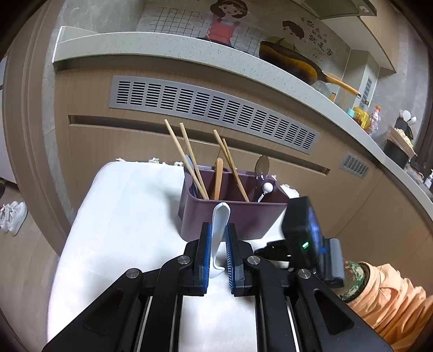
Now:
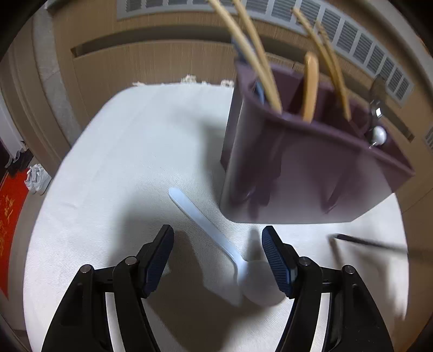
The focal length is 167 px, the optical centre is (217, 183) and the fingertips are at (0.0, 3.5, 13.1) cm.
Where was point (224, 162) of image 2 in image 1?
[180, 215]
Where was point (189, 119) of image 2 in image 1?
[157, 190]
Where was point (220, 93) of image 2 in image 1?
[174, 170]
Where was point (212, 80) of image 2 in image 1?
[169, 161]
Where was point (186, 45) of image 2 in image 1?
[154, 135]
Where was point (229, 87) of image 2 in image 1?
[179, 166]
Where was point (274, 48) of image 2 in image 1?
[207, 138]
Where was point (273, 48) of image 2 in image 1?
[207, 138]
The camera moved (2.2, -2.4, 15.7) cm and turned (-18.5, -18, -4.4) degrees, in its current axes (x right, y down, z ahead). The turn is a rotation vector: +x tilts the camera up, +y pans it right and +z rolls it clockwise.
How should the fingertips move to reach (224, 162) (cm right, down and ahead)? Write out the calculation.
Same point in image 1: (180, 215)
Lens distortion: small
Without the rotation = (180, 215) rotated by (18.5, 18, 4.4) degrees = (233, 159)
Shift in x = 233 - 224 = 9 px, too small to triangulate
Estimated depth: about 15.7 cm
Right of the camera = (x - centre x) * depth / focal length = (224 - 217) * 15.7 / 167 = 0.7 cm
Down from the camera = (y - centre y) * depth / focal length = (162 - 183) * 15.7 / 167 = -2.0 cm
Offset = (right, down, depth) - fingertips = (0.7, -2.0, 15.7) - (0.0, 3.5, 13.1) = (0.7, -5.5, 2.6) cm
Between the fingers? no
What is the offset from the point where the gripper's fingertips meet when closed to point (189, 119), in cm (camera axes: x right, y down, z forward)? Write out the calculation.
Same point in image 1: (157, 190)
Lens distortion: too large to triangulate
Estimated depth: about 20.2 cm
Right of the camera: about -3.5 cm
Down from the camera: about -8.2 cm
Offset = (right, down, depth) - fingertips = (-3.5, -8.2, 20.2) - (0.0, 3.5, 13.1) = (-3.5, -11.7, 7.1) cm
Between the fingers? no
